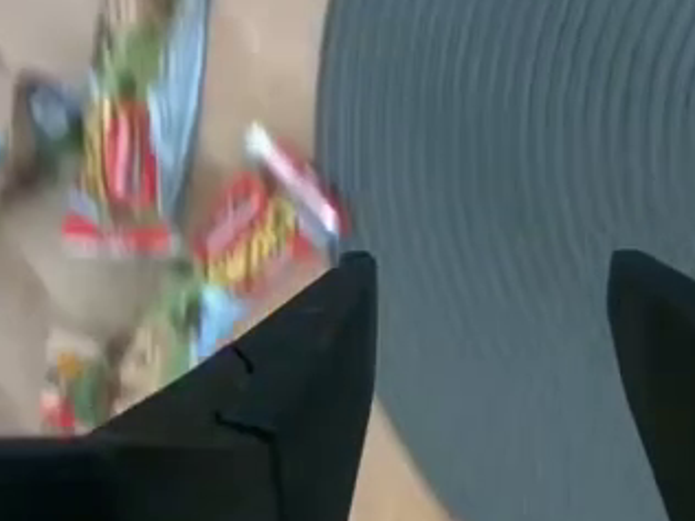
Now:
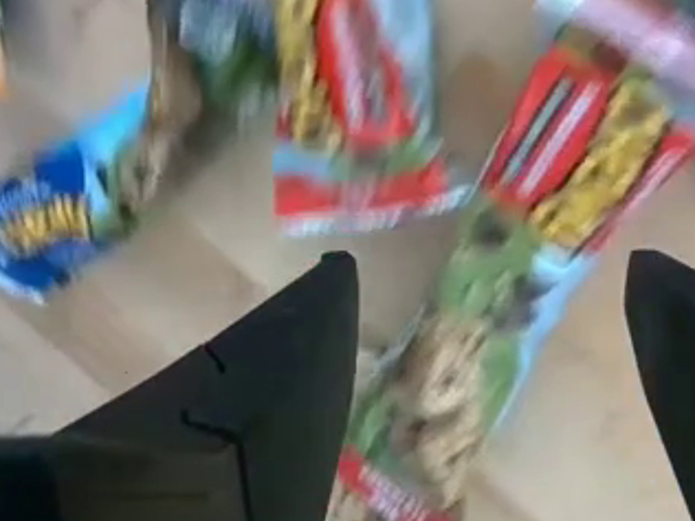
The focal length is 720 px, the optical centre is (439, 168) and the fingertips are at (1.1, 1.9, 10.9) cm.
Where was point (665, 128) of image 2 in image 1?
[294, 231]
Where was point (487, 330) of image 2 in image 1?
[171, 331]
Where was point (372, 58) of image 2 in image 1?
[139, 156]
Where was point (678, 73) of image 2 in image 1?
[306, 202]
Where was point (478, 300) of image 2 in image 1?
[169, 311]
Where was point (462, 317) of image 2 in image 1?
[157, 319]
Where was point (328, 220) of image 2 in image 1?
[96, 250]
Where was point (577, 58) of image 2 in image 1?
[257, 181]
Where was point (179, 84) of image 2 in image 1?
[22, 142]
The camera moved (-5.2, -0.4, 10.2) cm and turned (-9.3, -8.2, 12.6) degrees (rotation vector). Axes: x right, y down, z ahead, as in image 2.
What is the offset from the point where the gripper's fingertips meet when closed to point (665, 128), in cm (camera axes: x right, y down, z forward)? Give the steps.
Match in image 1: (294, 231)
Lens distortion: small
Corrected for the turn = (294, 231) rotated by (9.3, 8.2, -12.6) degrees = (403, 133)
Parallax in x = 403 - 665 = -262 px
Pixels from centre = 403 - 439 = -36 px
Depth = (focal length × move right - pixels from centre × move ahead) / parallax = (720 × (-5.2) - (-36) × 10.2) / (-262) = (-3744 - (-367.2)) / (-262) = -3376.8 / (-262) = 12.9 cm
Right of the camera = (x - centre x) × depth / focal length = (665 - 439) × 12.9 / 720 = 4.0 cm
Down from the camera = (y - centre y) × depth / focal length = (128 - 168) × 12.9 / 720 = -0.7 cm
Offset = (right, down, depth) - fingertips = (4.0, -0.7, 12.9) - (1.1, 1.9, 10.9) = (2.9, -2.6, 2.0) cm
Would closing now pinch that exact spot? no
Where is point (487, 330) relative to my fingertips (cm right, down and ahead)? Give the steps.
Match in image 1: (171, 331)
Lens distortion: small
Corrected for the turn = (171, 331) rotated by (9.3, 8.2, -12.6) degrees = (314, 248)
Parallax in x = 314 - 487 = -173 px
Pixels from centre = 314 - 439 = -125 px
Depth = (focal length × move right - pixels from centre × move ahead) / parallax = (720 × (-5.2) - (-125) × 10.2) / (-173) = (-3744 - (-1275)) / (-173) = -2469 / (-173) = 14.3 cm
Right of the camera = (x - centre x) × depth / focal length = (487 - 439) × 14.3 / 720 = 1.0 cm
Down from the camera = (y - centre y) × depth / focal length = (330 - 168) × 14.3 / 720 = 3.2 cm
Offset = (right, down, depth) - fingertips = (1.0, 3.2, 14.3) - (1.1, 1.9, 10.9) = (-0.1, 1.3, 3.4) cm
Would closing now pinch that exact spot? no
